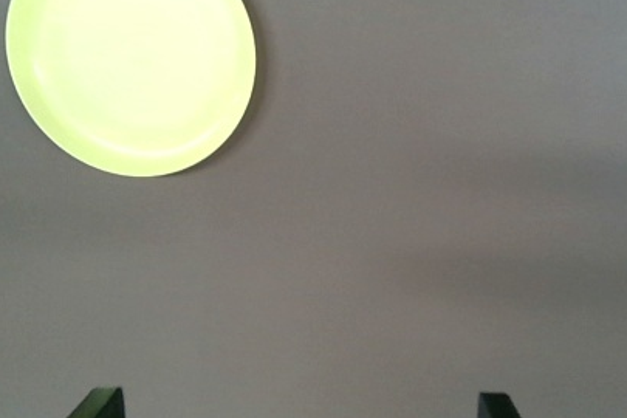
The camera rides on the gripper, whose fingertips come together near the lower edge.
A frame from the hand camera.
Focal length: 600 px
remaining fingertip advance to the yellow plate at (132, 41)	12.0 inches
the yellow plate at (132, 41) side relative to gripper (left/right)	left
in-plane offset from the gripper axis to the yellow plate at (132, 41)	5.8 inches to the left and 5.3 inches up
